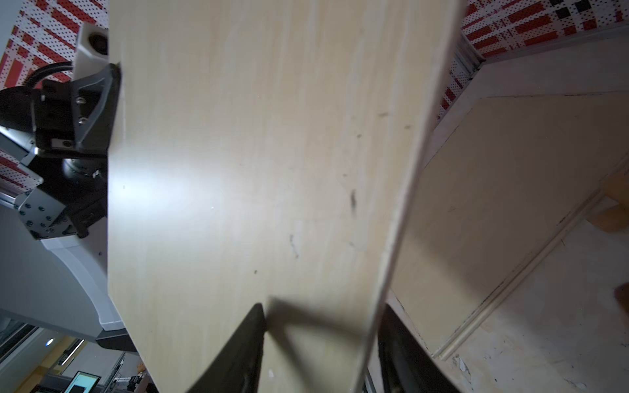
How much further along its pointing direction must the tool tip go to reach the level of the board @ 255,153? 28 millimetres
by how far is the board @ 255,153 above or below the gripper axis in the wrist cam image up by 60 millimetres
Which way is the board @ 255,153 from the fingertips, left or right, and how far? left by 27 millimetres
